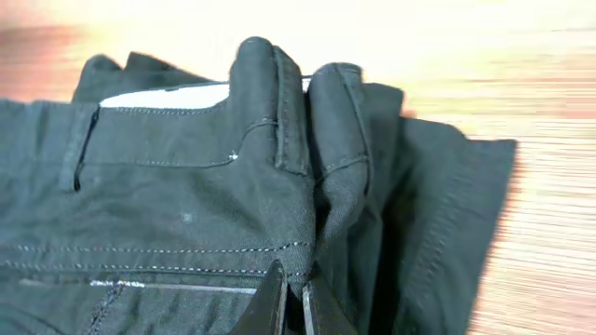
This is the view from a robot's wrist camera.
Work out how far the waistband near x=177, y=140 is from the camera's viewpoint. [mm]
208 millimeters
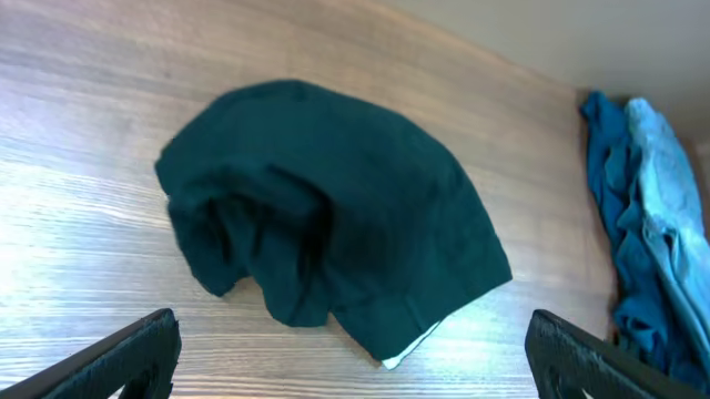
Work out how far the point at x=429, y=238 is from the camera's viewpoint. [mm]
403 millimeters
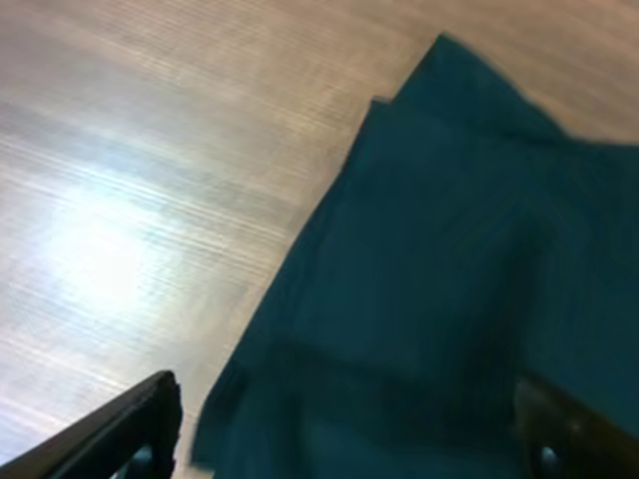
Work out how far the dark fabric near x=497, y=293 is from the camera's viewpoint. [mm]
235 millimeters
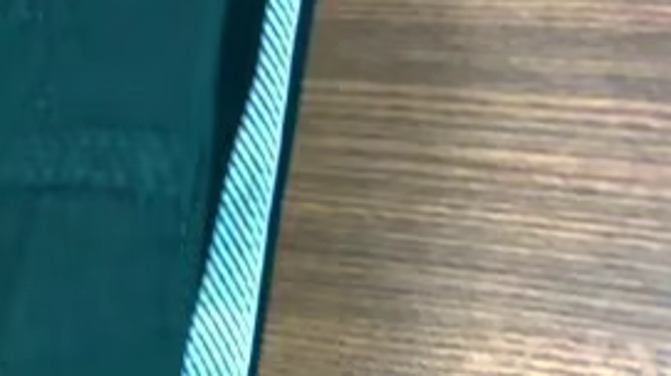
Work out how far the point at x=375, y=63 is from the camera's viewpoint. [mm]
180 millimeters
